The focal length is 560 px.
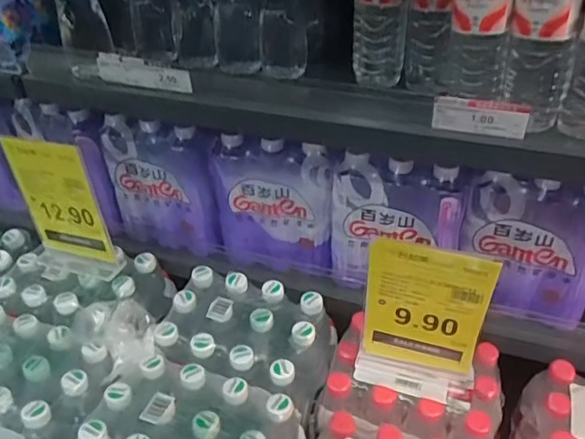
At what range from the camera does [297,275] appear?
0.86 m

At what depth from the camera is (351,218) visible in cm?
77.0

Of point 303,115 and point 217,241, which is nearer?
point 303,115

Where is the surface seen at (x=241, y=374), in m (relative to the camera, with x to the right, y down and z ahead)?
(-0.069, 0.211, 0.750)

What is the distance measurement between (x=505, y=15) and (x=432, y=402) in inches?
18.53

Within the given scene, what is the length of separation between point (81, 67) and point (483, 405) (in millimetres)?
696

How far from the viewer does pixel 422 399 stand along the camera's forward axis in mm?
718

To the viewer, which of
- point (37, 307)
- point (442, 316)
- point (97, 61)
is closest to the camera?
point (442, 316)

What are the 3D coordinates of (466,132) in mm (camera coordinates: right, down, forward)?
(193, -96, 614)

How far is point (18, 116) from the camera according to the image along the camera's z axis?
0.90m

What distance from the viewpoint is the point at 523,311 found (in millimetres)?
753

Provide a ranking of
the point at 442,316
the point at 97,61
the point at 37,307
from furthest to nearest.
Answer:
the point at 37,307 → the point at 97,61 → the point at 442,316

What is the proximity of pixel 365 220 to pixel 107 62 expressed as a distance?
0.40 m

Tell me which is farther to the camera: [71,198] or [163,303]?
[163,303]

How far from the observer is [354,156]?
72.1 cm

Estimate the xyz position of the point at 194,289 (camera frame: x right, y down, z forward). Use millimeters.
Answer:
(-152, 109, 864)

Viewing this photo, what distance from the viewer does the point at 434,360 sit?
725 mm

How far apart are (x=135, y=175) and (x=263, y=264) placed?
0.24 meters

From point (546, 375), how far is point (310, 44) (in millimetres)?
552

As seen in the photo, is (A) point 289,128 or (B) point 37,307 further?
(B) point 37,307

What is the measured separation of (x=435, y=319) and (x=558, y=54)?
32.7 cm

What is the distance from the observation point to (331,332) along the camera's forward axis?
840 millimetres

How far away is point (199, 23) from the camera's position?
750 mm
